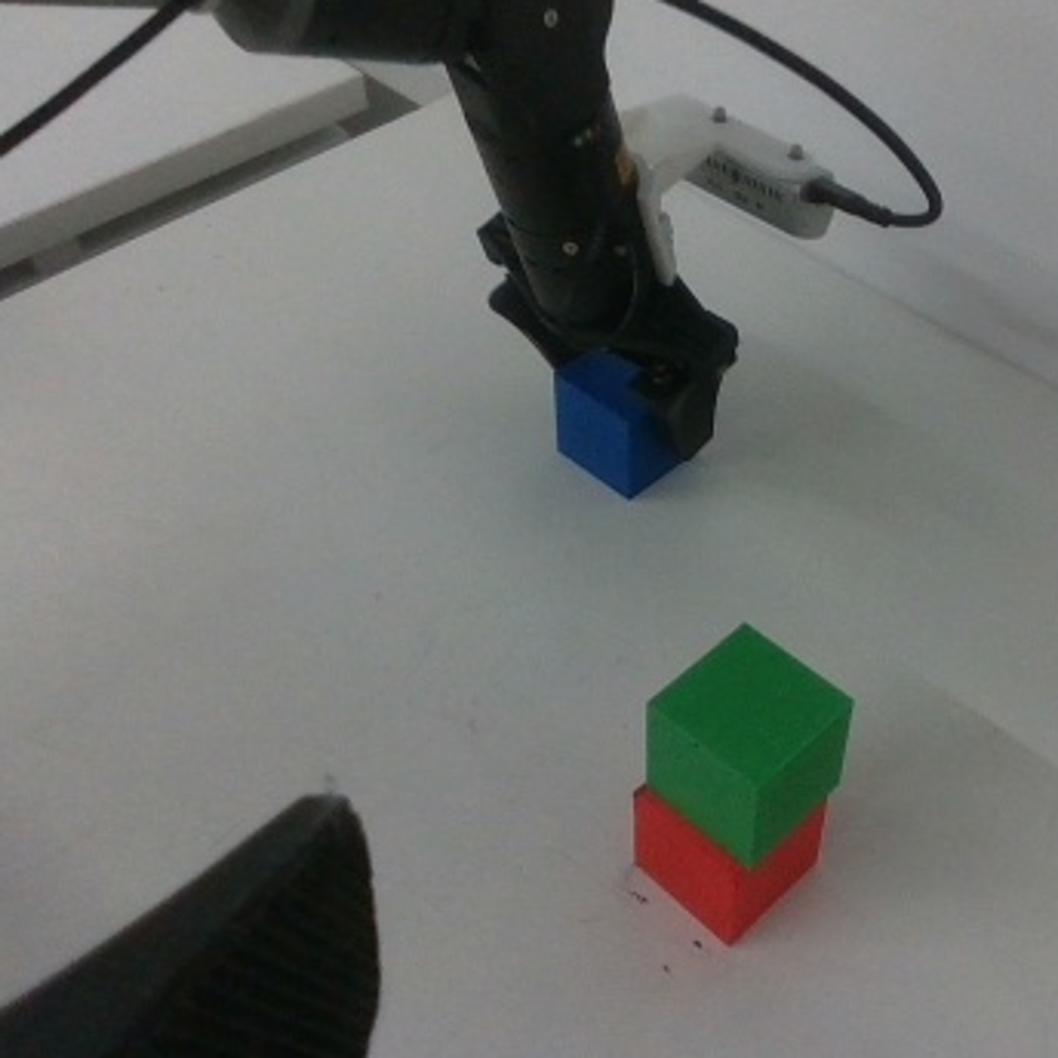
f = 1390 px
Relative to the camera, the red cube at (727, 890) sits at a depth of 0.492m.
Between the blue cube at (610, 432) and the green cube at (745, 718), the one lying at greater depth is the blue cube.
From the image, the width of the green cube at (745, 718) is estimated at 0.068m.
